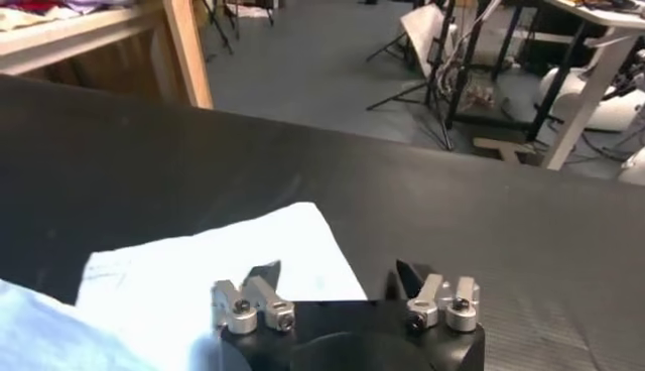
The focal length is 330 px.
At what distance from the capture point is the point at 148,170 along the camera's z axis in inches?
12.01

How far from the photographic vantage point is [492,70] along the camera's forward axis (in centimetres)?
281.0

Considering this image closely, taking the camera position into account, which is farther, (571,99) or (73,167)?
(571,99)

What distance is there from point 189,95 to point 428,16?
244.8cm

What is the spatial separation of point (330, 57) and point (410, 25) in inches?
28.74

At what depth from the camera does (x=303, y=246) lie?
0.24 m

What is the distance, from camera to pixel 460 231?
0.26 metres

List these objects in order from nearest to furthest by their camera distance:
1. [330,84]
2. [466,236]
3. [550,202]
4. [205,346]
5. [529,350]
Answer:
1. [529,350]
2. [205,346]
3. [466,236]
4. [550,202]
5. [330,84]

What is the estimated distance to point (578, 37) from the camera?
1.57 metres

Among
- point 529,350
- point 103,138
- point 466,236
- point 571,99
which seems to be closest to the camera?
point 529,350

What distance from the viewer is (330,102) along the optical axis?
2.26 m

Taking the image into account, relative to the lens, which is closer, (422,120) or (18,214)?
(18,214)

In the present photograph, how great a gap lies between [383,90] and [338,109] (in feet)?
1.58

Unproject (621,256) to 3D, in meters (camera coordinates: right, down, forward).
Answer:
(0.224, 0.049, 0.247)

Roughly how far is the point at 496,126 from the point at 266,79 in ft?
5.38

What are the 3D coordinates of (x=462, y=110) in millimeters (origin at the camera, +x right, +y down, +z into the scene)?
(905, -531, 2171)

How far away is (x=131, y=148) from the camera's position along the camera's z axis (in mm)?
331

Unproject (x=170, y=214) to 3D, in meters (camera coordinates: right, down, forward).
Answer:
(-0.123, 0.018, 0.264)

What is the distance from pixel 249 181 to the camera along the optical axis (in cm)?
29.8

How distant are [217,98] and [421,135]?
137.1cm

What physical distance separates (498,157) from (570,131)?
0.52 meters

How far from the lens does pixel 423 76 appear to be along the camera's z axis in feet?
8.82

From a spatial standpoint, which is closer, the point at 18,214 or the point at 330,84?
the point at 18,214
